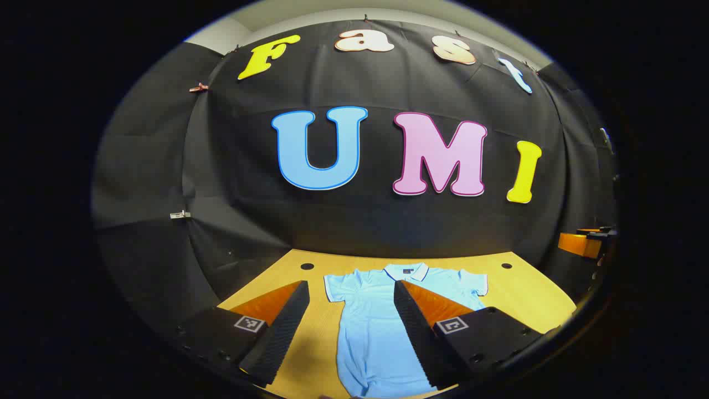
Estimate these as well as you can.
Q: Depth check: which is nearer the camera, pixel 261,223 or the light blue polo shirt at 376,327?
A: the light blue polo shirt at 376,327
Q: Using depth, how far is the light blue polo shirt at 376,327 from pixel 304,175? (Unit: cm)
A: 55.2 cm
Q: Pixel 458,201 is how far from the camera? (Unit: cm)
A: 56.3 cm
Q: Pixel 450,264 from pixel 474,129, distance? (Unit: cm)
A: 58.7 cm
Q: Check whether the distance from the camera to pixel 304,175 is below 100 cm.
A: yes
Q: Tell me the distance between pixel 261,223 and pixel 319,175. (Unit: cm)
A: 35.5 cm
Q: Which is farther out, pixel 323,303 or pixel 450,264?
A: pixel 450,264
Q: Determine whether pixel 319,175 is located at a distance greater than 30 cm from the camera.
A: yes
